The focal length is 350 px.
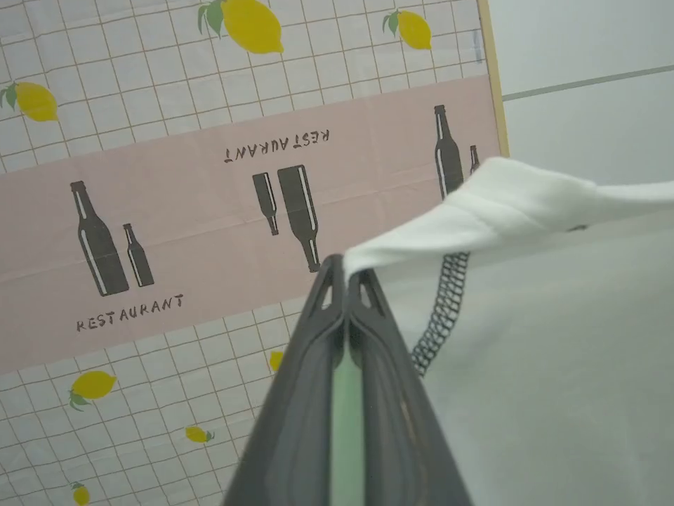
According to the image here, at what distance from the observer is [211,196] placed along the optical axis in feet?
1.51

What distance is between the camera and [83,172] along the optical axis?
427mm

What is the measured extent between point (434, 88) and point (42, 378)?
694mm

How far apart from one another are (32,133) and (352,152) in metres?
0.41

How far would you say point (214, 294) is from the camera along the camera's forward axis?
0.49 m

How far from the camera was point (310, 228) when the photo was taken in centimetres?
49.1

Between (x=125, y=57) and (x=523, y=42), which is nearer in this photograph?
(x=125, y=57)

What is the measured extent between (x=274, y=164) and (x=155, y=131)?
157 millimetres

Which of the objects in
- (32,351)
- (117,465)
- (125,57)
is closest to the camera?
(125,57)

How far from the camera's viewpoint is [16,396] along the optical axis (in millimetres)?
475

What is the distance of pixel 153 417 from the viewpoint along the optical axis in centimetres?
51.9

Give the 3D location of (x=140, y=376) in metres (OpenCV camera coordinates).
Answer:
(-0.289, 0.181, 0.499)

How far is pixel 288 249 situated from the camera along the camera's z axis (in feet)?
1.62

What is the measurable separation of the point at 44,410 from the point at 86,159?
14.69 inches

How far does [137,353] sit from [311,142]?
391mm

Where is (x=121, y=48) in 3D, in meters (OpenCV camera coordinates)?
(-0.271, -0.256, 0.408)

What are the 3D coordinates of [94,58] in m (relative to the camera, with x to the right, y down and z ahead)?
(-0.303, -0.243, 0.405)

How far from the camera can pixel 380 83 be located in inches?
18.21

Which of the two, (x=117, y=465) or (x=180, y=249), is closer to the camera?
(x=180, y=249)

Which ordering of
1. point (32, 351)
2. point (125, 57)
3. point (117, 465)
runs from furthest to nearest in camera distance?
1. point (117, 465)
2. point (32, 351)
3. point (125, 57)

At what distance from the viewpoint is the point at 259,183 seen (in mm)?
468

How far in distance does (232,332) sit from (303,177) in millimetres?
249
